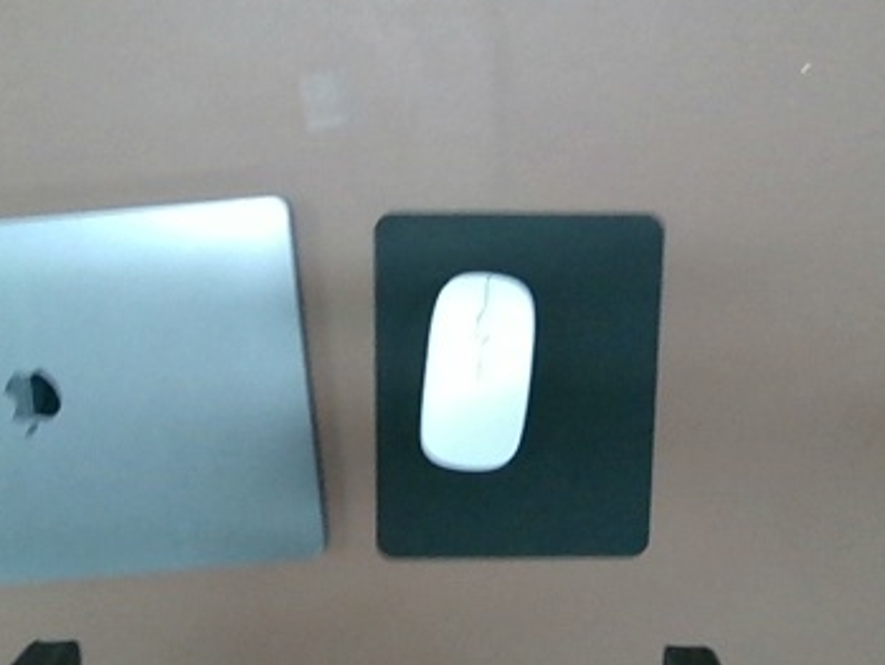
Question: If the laptop were slid sideways to the nearer side edge of the photo, which edge would it reach, left or right?
A) left B) right
Answer: A)

Question: Held at the same distance in front of a wrist camera, which would block more of the view, the mouse or the laptop?
A) the mouse B) the laptop
Answer: B)

Question: Would someone be mistaken to describe the mouse as bigger than the laptop?
A) no B) yes
Answer: B)

Question: Working left-to-right across the frame, which of the laptop and the mouse gets handled last, the laptop or the mouse?
A) the mouse B) the laptop
Answer: A)

